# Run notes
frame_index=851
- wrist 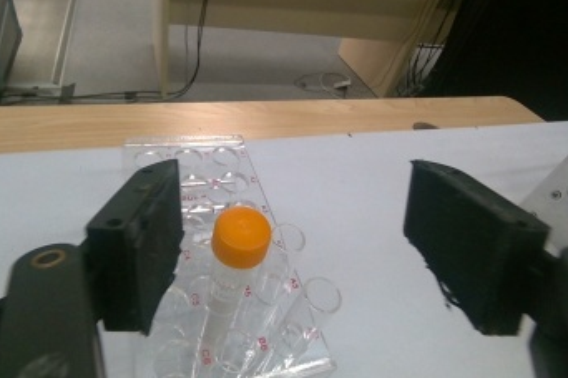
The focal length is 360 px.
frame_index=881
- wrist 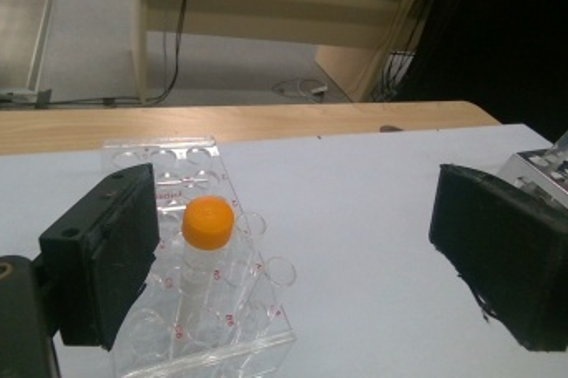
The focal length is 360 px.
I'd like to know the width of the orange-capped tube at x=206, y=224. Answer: 20 mm.
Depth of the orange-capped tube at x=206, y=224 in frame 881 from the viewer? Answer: 143 mm.
